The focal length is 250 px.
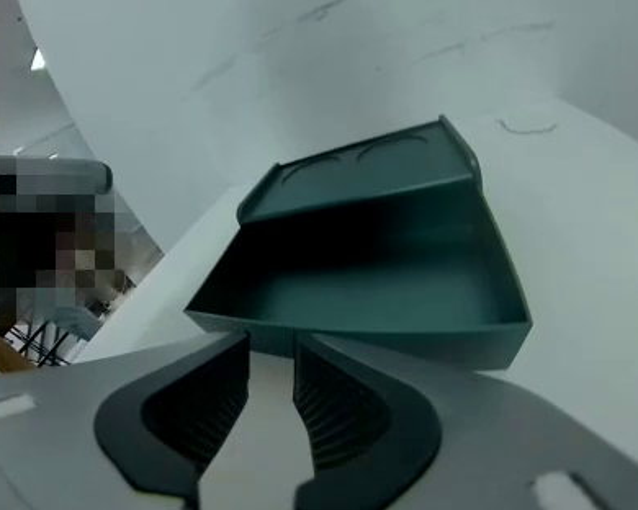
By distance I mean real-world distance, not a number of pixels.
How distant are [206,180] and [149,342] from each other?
0.523 meters

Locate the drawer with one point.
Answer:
(375,280)

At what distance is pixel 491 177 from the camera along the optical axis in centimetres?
28.1

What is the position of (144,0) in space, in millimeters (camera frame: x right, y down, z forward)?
(-388, -601, 303)

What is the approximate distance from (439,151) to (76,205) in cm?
31.4

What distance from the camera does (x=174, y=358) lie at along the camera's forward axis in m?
0.074

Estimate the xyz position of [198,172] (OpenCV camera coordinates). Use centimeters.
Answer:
(-35.1, -24.0, 64.1)

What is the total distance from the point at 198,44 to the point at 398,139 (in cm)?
49.6

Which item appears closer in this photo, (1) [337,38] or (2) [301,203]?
(2) [301,203]

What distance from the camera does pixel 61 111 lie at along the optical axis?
223.8 centimetres

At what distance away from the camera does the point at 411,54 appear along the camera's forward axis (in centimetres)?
35.9

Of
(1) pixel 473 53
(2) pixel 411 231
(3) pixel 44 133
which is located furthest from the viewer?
(3) pixel 44 133

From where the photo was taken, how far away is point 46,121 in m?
2.186

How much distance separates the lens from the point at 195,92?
0.471m

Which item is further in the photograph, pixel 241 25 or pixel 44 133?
pixel 44 133

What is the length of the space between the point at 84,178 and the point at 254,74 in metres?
0.468

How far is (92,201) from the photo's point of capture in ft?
0.392

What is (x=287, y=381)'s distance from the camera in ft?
0.668
